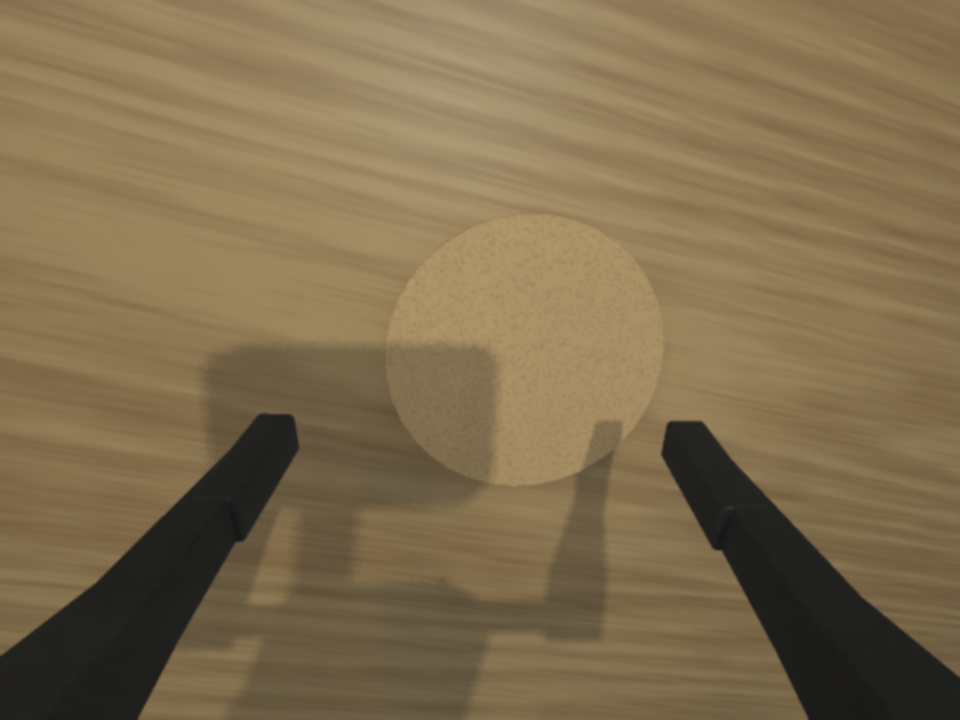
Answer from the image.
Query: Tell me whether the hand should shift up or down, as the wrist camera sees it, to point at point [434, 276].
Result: Up.
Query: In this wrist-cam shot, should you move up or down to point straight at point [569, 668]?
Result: Down.
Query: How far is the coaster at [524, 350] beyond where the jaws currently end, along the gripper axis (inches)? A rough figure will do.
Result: 2 inches.
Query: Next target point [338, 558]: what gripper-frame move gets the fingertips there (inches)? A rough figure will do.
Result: 2 inches to the left; 3 inches down; 1 inch forward.
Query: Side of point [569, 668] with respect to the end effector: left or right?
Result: Right.
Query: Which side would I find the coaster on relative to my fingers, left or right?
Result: Right.
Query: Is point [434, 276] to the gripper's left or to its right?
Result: Left.
